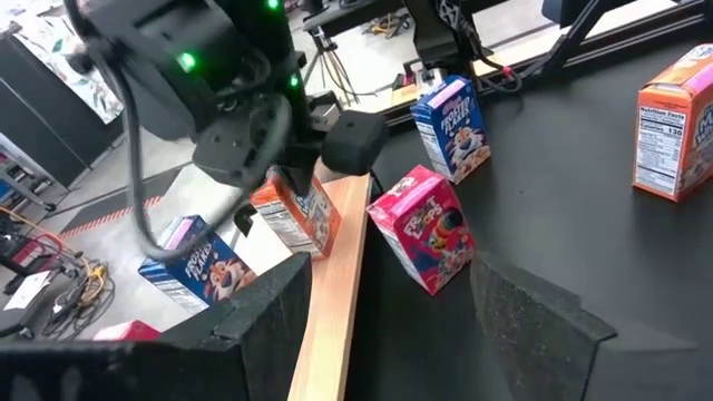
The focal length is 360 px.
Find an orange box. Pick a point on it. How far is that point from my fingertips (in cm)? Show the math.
Where the fingertips would meet: at (393, 266), depth ≈ 11.0 cm
Orange box: at (299, 217), depth ≈ 39.8 cm
Forward = object depth − fingertip depth = 39.8 − 11.0 = 28.8 cm
Right of the fingertips ≈ -7.7 cm
Down from the fingertips ≈ -0.4 cm
Distance = √(forward² + right² + down²) = √(28.8² + (-7.7)² + (-0.4)²) = 29.8 cm
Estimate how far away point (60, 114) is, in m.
4.546
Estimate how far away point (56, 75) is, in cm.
456.8
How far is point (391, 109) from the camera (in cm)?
71.1
